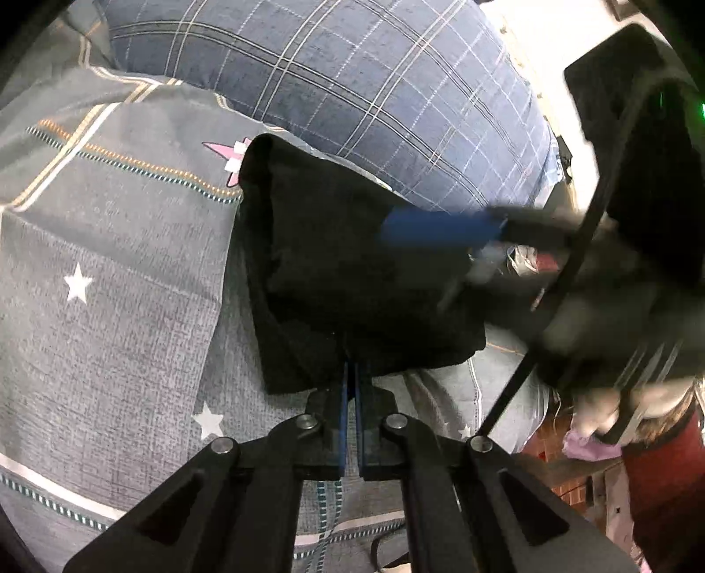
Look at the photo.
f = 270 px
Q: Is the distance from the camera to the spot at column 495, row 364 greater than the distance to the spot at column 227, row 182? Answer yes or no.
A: yes
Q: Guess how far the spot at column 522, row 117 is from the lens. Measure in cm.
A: 43.7 cm
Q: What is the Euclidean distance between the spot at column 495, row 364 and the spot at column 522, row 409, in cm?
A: 13.9 cm
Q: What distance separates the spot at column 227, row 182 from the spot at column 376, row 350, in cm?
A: 16.3 cm
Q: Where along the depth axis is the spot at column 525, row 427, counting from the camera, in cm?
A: 38.4 cm
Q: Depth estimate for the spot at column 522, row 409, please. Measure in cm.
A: 38.9 cm
